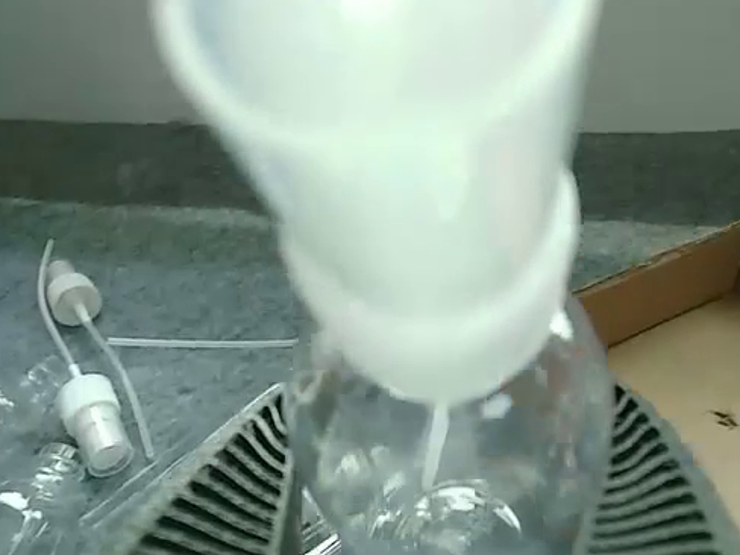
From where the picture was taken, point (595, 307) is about 29 centimetres away.
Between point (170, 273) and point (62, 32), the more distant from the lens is point (62, 32).
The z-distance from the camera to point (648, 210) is 39 centimetres.
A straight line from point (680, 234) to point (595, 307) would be 11 centimetres long.
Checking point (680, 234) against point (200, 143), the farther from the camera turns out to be point (200, 143).
